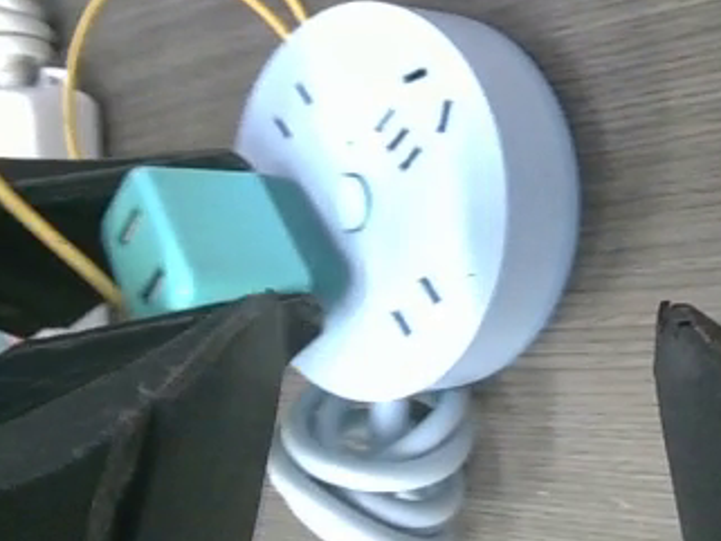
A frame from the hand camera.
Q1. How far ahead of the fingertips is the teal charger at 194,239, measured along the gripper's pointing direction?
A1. 3.9 centimeters.

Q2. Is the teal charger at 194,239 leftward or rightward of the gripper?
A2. Left.

